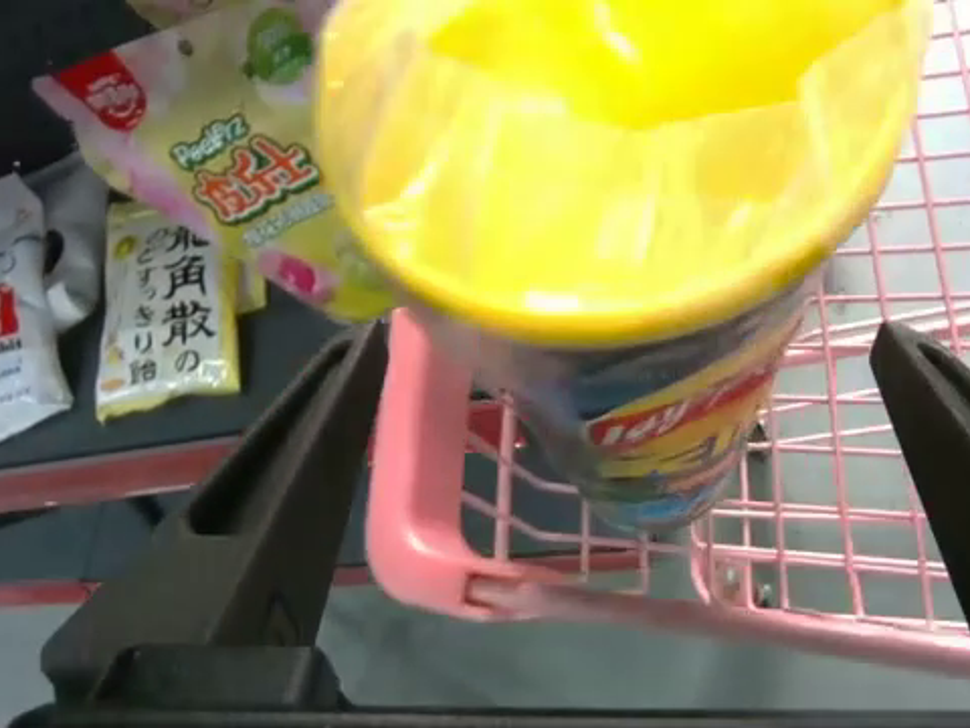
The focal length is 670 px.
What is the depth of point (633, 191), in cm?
6.9
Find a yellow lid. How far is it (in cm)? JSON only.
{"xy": [607, 160], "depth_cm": 7.0}
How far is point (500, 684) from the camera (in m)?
0.86
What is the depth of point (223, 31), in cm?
31.8
